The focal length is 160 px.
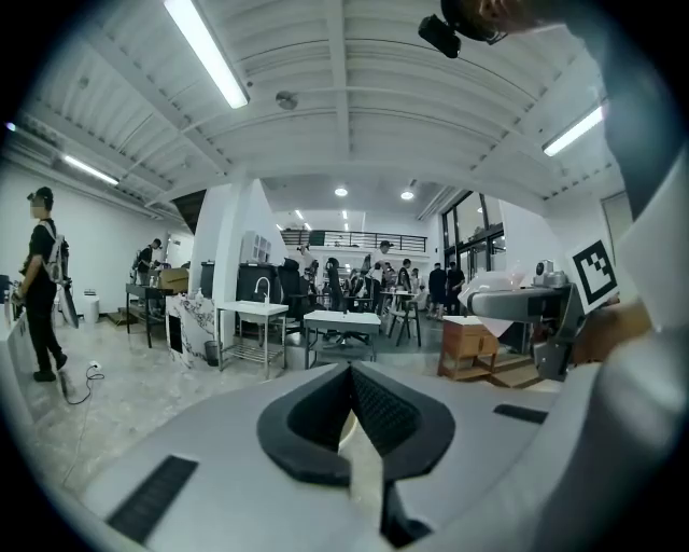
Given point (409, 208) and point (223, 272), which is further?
point (409, 208)

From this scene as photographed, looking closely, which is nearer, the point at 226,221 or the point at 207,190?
the point at 226,221

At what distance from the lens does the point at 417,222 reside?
661.9cm

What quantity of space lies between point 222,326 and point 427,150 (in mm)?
3426

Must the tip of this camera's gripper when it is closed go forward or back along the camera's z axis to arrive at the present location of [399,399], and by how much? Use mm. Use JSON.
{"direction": "back", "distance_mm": 39}

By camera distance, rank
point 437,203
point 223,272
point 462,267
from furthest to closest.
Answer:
1. point 437,203
2. point 462,267
3. point 223,272

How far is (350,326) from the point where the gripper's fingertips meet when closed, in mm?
1333

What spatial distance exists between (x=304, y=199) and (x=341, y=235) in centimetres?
242.9

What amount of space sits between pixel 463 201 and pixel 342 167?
17.826ft

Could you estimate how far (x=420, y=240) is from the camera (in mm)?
6557

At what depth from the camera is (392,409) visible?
7.2 cm

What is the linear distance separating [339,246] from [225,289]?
17.173ft

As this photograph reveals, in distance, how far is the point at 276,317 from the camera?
1760 millimetres

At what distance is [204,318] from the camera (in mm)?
1555

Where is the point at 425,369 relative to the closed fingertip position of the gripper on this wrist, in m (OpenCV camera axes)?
(0.981, 1.091, 1.614)

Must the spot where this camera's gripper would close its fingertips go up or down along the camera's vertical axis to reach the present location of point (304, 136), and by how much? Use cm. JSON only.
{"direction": "up", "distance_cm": 178.3}

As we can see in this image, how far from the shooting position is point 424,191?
18.559 ft

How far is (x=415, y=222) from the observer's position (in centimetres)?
662.5

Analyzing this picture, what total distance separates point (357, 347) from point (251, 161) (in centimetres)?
288.8

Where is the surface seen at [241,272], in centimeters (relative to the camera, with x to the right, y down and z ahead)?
(-144.8, -6.1, 203.8)

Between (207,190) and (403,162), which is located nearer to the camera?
(403,162)

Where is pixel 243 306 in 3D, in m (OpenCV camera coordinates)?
(-1.076, 0.319, 1.539)

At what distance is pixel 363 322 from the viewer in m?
1.390

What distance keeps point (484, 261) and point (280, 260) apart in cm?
624.0

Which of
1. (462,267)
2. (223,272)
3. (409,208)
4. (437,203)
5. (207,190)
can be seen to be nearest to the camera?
(223,272)

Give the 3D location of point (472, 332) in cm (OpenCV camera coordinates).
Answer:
(128.9, 57.2, 136.0)

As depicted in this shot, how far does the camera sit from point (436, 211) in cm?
613.0
